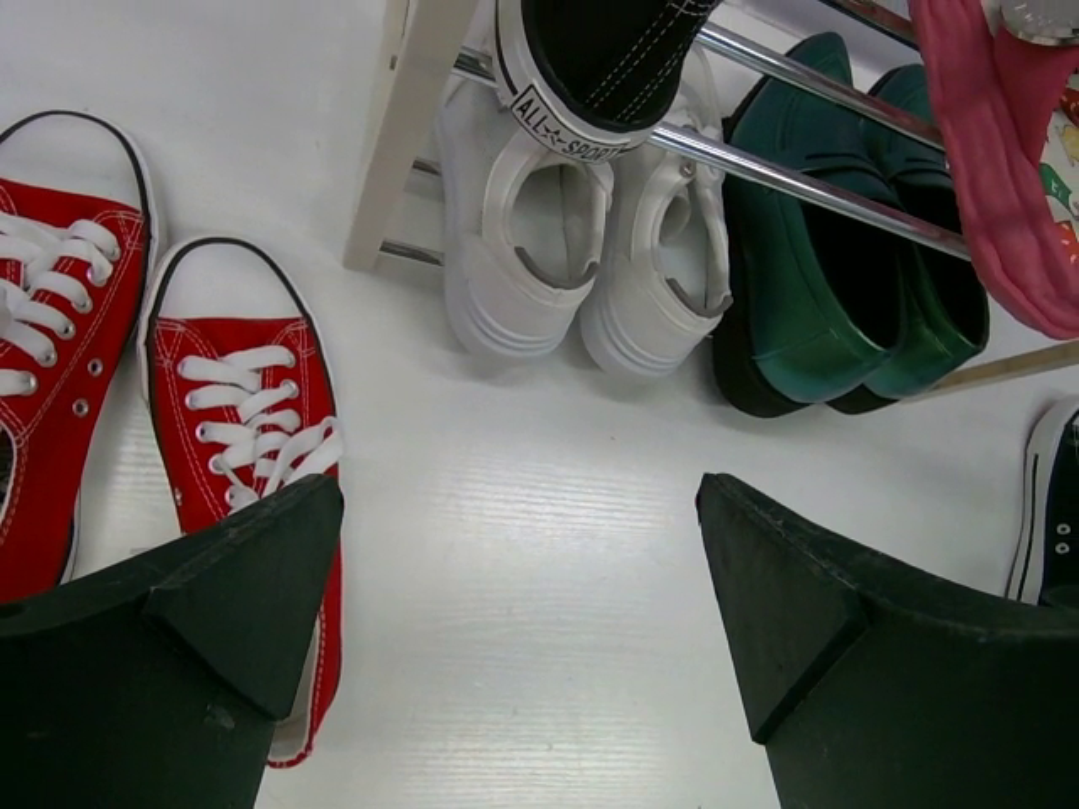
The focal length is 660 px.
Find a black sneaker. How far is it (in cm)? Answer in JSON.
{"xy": [585, 68], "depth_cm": 19.1}
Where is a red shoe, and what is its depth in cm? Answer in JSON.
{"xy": [76, 203], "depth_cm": 30.1}
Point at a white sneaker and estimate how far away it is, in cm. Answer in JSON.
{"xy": [661, 295], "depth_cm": 34.8}
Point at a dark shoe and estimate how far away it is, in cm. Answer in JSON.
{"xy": [811, 324], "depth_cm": 37.7}
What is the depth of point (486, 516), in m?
0.395
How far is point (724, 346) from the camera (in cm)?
43.3
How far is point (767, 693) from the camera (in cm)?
10.8
